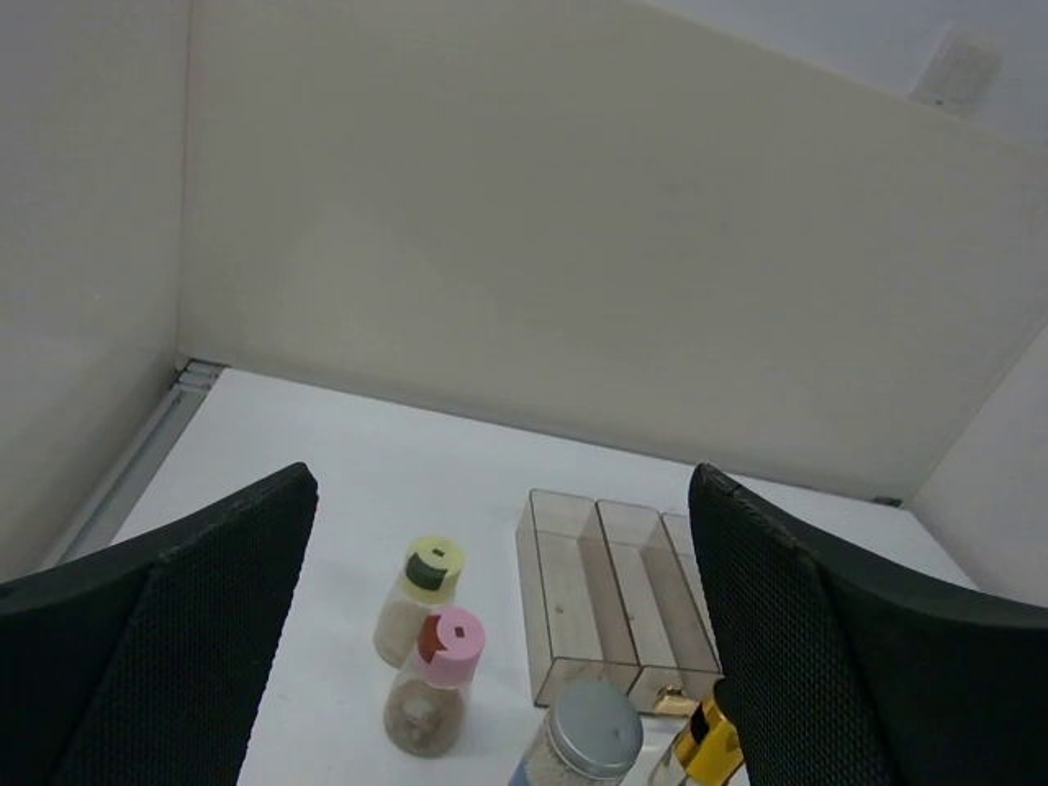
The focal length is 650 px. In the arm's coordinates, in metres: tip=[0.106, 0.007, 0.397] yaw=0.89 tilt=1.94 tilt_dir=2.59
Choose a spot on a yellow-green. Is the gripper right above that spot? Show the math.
Yellow-green: at (429, 567)
Going straight down, the gripper lands: below the picture
Error right in the picture ~ 0.013 m
Error up in the picture ~ 0.257 m
Picture right, in the arm's axes = (cos(yaw), sin(yaw)) = (cos(0.89), sin(0.89)) = (0.629, 0.777)
Picture up, in the arm's axes = (-sin(yaw), cos(yaw)) = (-0.777, 0.629)
Move = error right * picture right + error up * picture up = 0.013 * (0.629, 0.777) + 0.257 * (-0.777, 0.629) = (-0.192, 0.172) m
New position = tip + move = (0.106, 0.007) + (-0.192, 0.172) = (-0.086, 0.179) m
Length of the move = sqrt((-0.192)**2 + 0.172**2) = 0.258 m
Lined up (within 0.02 m)? 0.258 >= 0.02, so no
